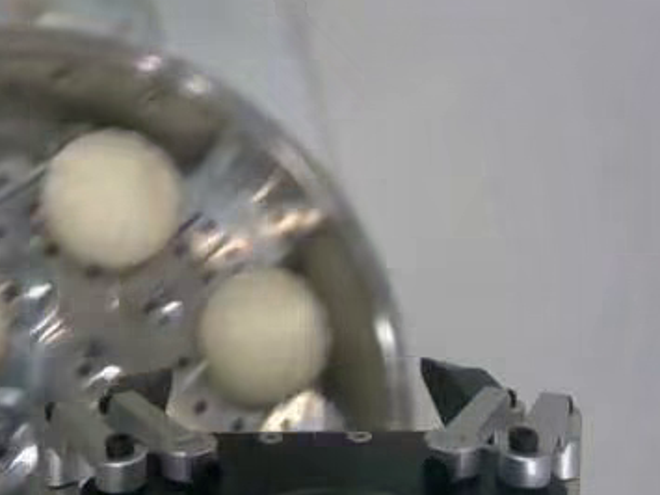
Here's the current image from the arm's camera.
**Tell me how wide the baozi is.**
7.0 centimetres.

